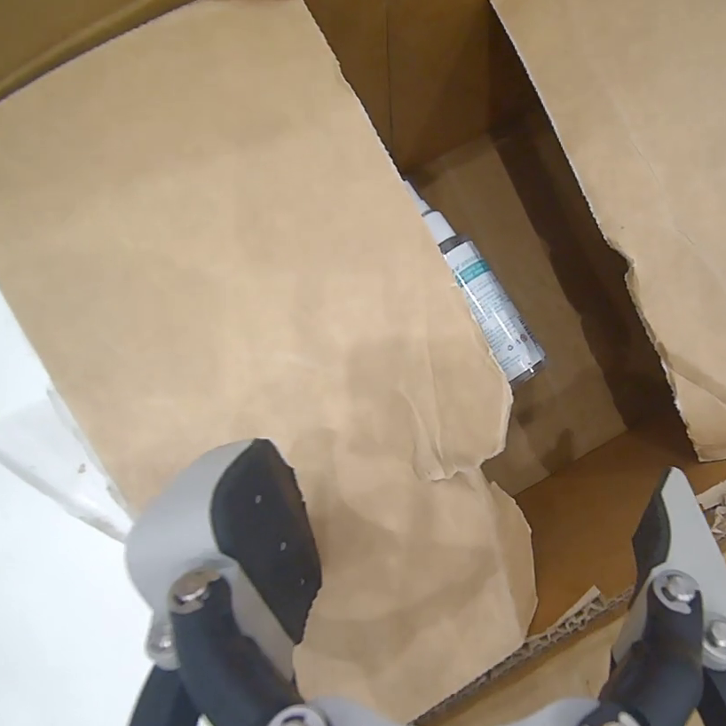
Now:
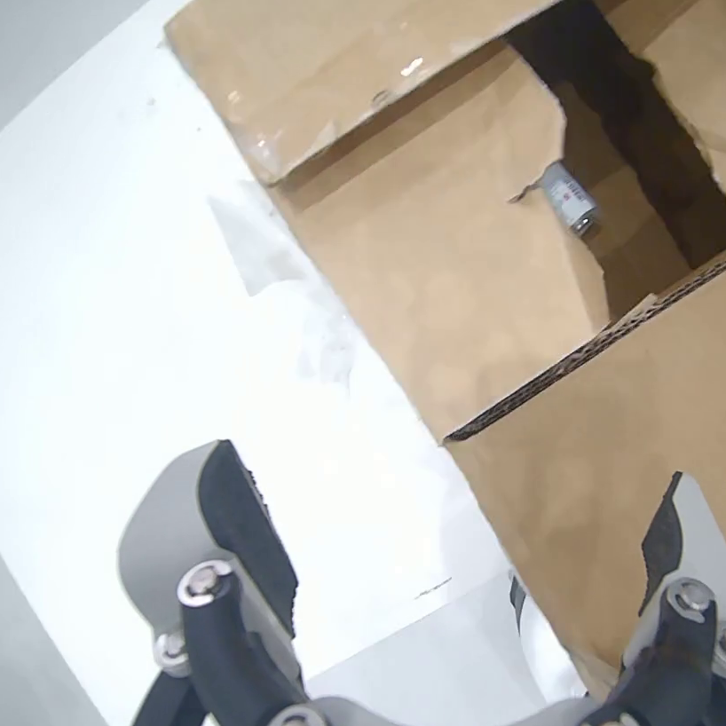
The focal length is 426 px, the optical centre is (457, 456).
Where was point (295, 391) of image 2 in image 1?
hidden
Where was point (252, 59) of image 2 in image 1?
[36, 213]
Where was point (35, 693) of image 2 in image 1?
out of view
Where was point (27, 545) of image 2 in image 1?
out of view
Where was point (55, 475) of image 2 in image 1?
out of view
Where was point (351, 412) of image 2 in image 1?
hidden
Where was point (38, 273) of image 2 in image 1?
out of view
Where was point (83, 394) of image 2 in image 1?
out of view
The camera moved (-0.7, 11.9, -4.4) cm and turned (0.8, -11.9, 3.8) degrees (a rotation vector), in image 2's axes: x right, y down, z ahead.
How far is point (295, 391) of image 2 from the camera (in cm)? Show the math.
Same point in image 1: hidden, so can't triangulate
Estimated depth ~ 35.3 cm
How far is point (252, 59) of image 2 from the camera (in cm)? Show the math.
Same point in image 1: (36, 213)
Lens distortion: too large to triangulate
Estimated depth ~ 18.0 cm
